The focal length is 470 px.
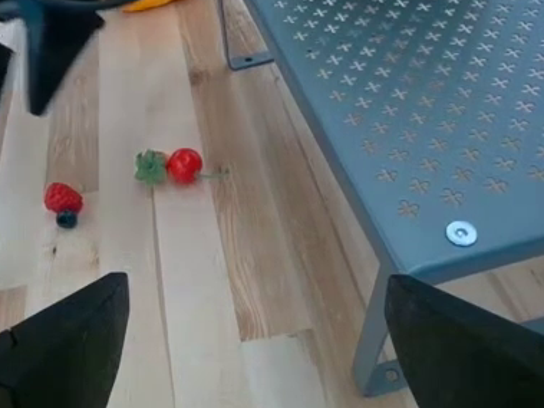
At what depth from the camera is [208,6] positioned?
0.507 metres

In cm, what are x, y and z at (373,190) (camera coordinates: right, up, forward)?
(3.5, 0.5, 16.7)

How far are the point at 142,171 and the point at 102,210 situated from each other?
1.64 inches

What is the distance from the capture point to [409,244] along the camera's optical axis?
15.4 cm

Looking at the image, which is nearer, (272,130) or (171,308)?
(171,308)

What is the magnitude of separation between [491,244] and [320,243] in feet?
0.535

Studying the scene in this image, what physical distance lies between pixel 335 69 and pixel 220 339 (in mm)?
163

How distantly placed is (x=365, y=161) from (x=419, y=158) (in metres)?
0.019

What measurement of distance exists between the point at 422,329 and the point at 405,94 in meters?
0.125

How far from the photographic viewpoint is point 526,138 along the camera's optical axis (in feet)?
0.585

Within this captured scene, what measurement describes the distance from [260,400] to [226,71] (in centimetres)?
29.4

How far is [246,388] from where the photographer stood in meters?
0.255

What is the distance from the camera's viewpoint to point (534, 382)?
6.8 cm

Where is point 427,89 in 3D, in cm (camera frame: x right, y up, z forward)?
(6.1, 4.6, 19.7)

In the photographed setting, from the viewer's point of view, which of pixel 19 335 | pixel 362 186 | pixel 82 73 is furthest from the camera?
pixel 82 73

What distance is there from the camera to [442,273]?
0.153 metres

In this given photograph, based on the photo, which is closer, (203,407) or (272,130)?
(203,407)

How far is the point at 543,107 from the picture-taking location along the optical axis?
0.188m

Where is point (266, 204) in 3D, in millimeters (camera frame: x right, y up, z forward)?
(-5, -1, 334)

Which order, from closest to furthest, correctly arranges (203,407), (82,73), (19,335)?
1. (19,335)
2. (203,407)
3. (82,73)

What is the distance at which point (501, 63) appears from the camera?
0.670 ft

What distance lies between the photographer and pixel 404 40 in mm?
217

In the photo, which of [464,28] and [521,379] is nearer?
[521,379]
